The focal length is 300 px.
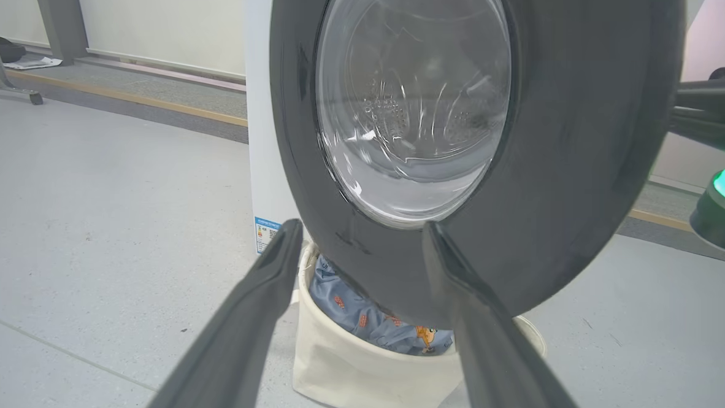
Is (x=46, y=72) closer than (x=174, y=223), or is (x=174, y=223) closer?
(x=174, y=223)

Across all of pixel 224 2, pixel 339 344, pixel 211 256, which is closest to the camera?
pixel 339 344

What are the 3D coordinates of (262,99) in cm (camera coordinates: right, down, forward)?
(-16.9, -17.8, 51.1)

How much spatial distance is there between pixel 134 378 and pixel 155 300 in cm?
16.0

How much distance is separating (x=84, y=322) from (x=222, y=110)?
98.1 centimetres

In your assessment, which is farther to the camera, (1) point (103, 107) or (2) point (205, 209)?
(1) point (103, 107)

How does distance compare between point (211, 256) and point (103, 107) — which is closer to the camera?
point (211, 256)

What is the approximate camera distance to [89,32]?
58.49 inches

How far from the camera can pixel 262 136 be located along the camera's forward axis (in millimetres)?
552

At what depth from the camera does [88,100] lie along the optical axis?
1319 mm

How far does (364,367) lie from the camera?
1.327 feet

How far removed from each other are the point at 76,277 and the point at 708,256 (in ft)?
6.603

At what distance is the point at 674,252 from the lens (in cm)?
107.5

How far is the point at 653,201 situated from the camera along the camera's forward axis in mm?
1162

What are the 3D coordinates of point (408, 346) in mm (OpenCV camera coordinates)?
(65, 201, 426)

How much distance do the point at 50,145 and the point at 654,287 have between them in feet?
6.869

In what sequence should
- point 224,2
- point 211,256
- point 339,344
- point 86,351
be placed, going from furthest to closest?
point 224,2
point 211,256
point 86,351
point 339,344

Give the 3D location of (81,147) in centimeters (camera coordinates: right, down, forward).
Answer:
(-101.0, -20.3, 107.0)

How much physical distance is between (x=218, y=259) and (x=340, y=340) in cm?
47.2

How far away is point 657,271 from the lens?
95.9 cm

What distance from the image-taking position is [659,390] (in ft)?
1.949

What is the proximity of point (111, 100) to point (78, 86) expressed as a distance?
6.79 inches

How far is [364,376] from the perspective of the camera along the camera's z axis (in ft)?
1.380
